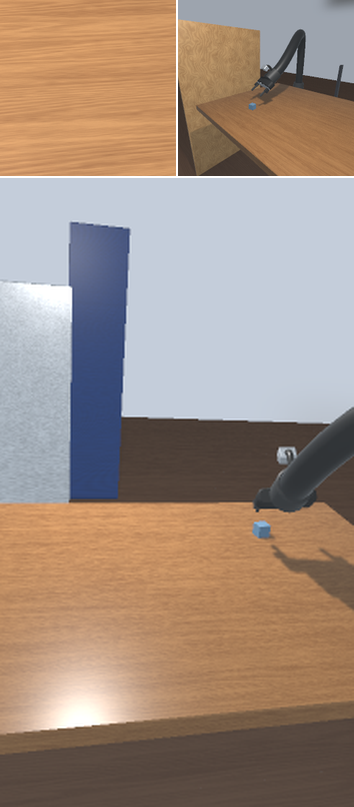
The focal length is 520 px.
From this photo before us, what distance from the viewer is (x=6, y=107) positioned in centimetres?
25.6

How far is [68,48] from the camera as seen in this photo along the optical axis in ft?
0.936

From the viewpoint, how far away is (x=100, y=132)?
24.8 cm

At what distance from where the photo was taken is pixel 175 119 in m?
0.255
